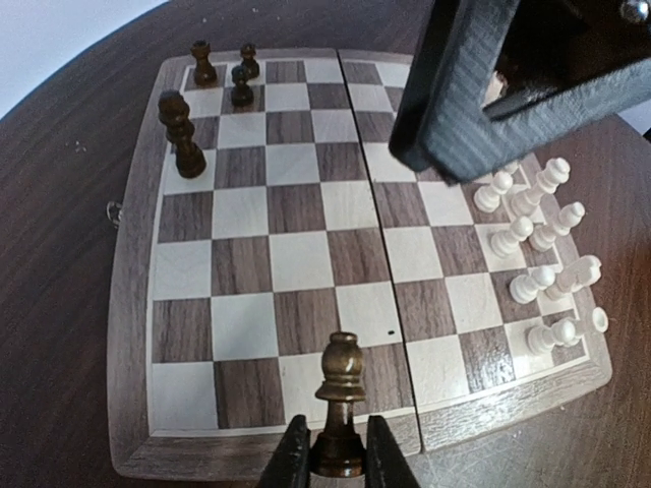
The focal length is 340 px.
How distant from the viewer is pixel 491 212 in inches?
7.75

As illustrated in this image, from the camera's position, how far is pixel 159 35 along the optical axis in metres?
0.283

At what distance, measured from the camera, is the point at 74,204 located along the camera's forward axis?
19.0 cm

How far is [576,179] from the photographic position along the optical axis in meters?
0.264

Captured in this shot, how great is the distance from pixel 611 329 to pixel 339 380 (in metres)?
0.242

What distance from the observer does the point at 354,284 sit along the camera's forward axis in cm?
16.5

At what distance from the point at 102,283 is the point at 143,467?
0.110 metres

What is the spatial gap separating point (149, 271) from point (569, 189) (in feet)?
1.077

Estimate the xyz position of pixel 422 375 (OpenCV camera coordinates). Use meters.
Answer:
(0.041, 0.057, 0.150)

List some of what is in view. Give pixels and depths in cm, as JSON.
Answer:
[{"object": "board", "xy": [132, 336], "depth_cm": 14.0}, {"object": "pale chessmen", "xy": [539, 234], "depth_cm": 18.5}]

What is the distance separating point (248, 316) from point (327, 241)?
0.054 meters

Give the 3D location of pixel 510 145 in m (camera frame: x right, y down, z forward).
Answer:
(0.037, -0.023, 0.064)

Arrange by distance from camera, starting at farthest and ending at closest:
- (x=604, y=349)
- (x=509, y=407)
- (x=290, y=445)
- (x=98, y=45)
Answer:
1. (x=98, y=45)
2. (x=604, y=349)
3. (x=509, y=407)
4. (x=290, y=445)

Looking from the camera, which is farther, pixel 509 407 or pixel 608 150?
pixel 608 150

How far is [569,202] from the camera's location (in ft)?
0.816

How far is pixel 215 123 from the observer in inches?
7.87

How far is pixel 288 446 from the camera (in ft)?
0.242

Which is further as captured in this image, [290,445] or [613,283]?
[613,283]
